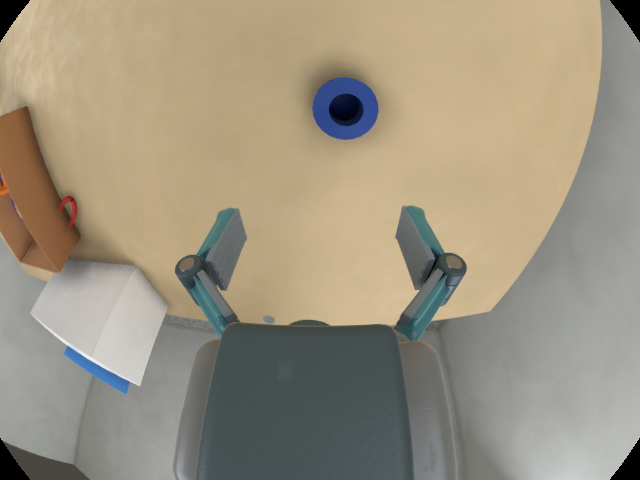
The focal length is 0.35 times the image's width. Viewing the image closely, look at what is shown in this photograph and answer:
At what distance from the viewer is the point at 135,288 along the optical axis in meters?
0.421

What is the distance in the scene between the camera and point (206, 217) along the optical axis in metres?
0.341

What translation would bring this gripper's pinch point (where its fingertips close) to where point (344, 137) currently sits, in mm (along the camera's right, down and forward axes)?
(27, -101, 93)

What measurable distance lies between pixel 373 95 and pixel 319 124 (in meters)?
0.066

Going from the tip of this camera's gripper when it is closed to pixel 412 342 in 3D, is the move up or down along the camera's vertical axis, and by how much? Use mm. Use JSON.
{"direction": "down", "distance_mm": 40}

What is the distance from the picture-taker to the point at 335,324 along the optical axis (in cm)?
56.5

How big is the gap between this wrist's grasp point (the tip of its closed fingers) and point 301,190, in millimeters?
185

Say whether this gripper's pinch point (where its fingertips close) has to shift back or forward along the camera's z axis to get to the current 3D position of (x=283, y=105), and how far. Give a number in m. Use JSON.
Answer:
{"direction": "forward", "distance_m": 0.095}

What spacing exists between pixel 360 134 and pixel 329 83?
65mm

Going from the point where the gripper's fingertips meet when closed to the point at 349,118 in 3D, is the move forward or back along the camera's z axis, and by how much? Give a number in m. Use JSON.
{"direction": "forward", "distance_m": 0.101}

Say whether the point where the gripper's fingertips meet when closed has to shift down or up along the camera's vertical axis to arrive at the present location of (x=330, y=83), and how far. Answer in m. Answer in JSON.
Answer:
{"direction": "up", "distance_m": 0.146}

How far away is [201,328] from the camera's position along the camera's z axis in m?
2.323

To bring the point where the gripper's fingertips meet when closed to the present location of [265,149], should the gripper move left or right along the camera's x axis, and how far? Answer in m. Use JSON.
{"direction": "left", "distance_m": 0.070}

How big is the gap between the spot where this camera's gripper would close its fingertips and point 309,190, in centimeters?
18.3

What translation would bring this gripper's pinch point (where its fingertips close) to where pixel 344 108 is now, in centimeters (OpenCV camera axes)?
(2.8, -14.0, 9.3)

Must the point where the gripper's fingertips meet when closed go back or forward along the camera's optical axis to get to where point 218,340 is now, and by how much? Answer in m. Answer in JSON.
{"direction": "back", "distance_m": 0.079}

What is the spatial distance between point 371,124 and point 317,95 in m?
0.065

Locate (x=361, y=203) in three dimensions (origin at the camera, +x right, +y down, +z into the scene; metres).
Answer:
(0.060, -0.053, 0.322)

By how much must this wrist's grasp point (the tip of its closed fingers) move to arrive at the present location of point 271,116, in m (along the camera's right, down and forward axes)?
(-0.058, -0.137, 0.104)

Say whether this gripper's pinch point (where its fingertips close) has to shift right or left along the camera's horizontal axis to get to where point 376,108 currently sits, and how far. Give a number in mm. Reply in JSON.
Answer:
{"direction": "right", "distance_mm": 59}
